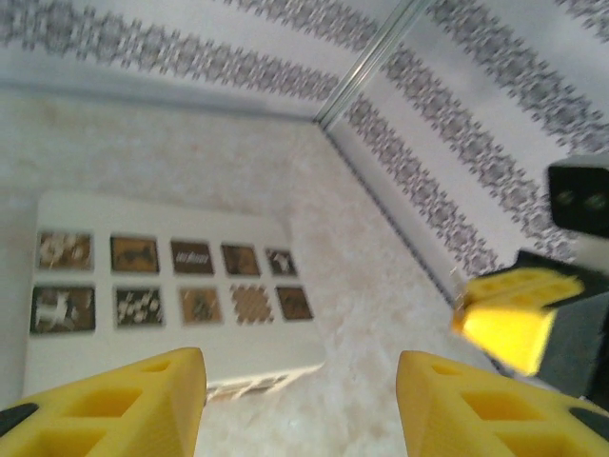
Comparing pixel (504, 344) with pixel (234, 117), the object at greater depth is pixel (234, 117).
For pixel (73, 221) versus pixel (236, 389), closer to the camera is pixel (73, 221).
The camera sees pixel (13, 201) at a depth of 374 millimetres.
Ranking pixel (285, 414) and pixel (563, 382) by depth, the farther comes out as pixel (285, 414).
